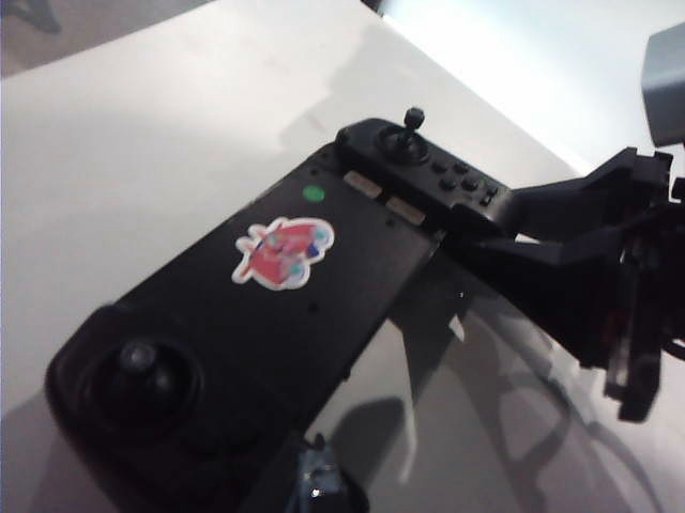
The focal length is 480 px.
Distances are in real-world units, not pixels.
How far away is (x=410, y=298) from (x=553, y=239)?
88 millimetres

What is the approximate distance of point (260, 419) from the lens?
0.161m

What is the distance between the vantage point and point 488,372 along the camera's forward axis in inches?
10.13

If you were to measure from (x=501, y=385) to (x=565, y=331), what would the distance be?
49 mm

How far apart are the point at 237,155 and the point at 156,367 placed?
0.156 metres

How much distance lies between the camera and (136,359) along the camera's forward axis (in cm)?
14.8

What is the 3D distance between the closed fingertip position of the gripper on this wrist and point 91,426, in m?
0.083

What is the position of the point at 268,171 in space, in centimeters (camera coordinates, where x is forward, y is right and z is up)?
(27.9, -4.8, 5.0)

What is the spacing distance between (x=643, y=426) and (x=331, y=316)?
0.203 meters

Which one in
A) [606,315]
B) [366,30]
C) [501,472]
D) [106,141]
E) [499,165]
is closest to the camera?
[606,315]

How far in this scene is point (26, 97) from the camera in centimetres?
24.7

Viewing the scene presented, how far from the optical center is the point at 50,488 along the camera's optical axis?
0.161 m

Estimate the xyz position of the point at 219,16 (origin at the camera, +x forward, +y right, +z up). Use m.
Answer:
(0.345, -0.093, 0.171)

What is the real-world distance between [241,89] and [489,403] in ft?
0.780

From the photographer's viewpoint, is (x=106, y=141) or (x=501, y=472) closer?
(x=501, y=472)

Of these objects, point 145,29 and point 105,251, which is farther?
point 145,29

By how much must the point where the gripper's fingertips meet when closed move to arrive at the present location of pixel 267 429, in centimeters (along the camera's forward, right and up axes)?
(6.5, -1.8, -1.8)

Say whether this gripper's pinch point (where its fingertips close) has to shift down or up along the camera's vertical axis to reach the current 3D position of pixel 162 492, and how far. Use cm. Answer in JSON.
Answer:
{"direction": "down", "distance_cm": 2.9}

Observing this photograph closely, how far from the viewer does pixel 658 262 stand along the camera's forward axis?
0.676 feet

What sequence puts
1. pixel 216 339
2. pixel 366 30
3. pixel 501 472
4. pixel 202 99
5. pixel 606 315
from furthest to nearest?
pixel 366 30 → pixel 202 99 → pixel 501 472 → pixel 606 315 → pixel 216 339

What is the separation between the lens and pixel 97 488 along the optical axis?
6.51 inches

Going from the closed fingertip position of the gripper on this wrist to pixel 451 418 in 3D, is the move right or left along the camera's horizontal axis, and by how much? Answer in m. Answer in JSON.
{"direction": "right", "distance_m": 0.057}

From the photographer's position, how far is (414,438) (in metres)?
0.219

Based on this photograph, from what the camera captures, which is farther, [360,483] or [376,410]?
[376,410]

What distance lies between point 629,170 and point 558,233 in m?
0.048

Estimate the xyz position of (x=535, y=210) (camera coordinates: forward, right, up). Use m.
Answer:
(0.271, 0.102, 0.027)

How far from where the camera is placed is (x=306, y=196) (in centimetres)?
24.0
